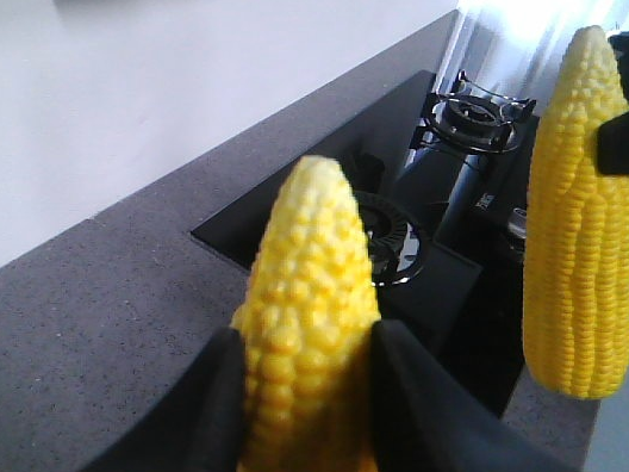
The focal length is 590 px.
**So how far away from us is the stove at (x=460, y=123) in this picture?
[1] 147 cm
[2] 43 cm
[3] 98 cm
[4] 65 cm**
3

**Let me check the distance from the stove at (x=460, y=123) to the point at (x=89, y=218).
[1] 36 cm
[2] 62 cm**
2

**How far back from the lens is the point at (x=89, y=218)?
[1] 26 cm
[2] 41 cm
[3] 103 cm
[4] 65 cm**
4

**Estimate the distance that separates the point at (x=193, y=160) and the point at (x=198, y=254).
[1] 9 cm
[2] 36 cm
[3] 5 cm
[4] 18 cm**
4

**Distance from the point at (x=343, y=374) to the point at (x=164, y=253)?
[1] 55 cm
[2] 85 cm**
1

